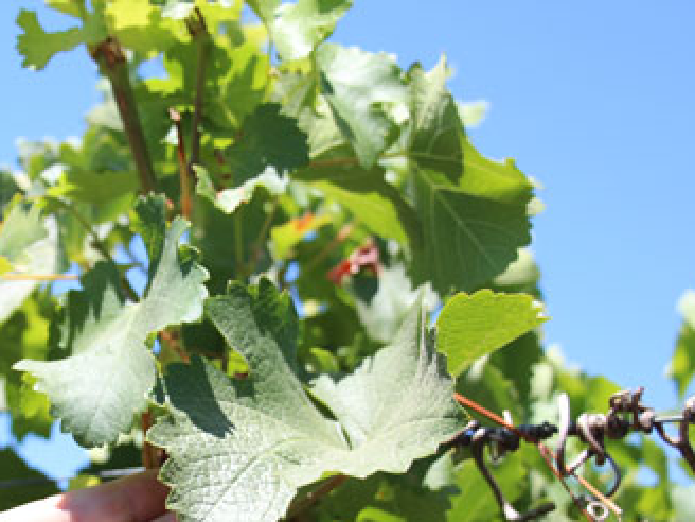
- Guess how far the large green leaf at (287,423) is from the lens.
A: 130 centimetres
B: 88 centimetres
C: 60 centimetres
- C: 60 centimetres
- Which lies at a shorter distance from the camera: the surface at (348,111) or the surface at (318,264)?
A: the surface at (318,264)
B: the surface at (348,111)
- B: the surface at (348,111)
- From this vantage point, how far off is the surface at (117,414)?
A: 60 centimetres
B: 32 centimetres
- A: 60 centimetres
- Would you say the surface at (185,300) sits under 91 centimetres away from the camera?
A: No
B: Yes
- B: Yes
